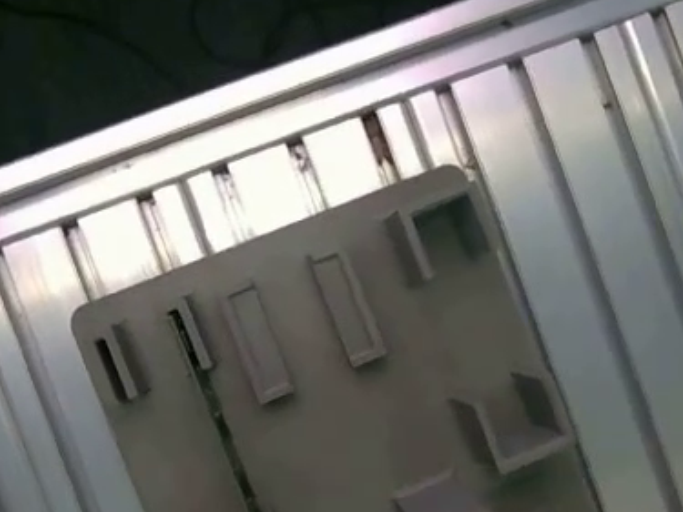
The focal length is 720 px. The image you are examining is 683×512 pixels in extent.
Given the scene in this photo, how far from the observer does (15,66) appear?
3.776ft

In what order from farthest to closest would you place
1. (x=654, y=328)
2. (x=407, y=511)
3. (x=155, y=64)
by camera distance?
(x=155, y=64) > (x=654, y=328) > (x=407, y=511)

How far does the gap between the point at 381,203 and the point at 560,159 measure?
9.5cm

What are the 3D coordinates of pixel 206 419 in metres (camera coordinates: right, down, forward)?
(-0.065, 0.079, 0.341)

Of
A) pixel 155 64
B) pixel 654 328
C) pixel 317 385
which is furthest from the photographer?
pixel 155 64

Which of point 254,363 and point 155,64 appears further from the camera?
point 155,64

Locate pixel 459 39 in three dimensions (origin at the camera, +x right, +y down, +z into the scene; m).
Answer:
(0.060, -0.111, 0.382)

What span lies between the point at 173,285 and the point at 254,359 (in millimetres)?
53

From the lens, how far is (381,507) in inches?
13.70

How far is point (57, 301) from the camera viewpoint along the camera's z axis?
0.35 m

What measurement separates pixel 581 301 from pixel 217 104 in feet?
0.68

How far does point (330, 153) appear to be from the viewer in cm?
36.5

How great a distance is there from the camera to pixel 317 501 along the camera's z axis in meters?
0.34

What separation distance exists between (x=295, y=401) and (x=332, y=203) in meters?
0.10

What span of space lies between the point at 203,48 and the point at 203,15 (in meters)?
0.05

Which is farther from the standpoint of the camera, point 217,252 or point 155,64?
point 155,64

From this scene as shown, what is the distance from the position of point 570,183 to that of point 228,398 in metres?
0.20

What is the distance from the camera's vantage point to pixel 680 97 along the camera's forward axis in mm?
385

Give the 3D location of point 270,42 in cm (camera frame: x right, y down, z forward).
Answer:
(-11.8, -34.7, 119.4)

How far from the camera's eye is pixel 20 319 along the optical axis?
0.35 meters

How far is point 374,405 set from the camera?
0.35 metres

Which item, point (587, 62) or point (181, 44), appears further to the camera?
point (181, 44)

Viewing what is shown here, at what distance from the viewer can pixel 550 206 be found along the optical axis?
0.37m
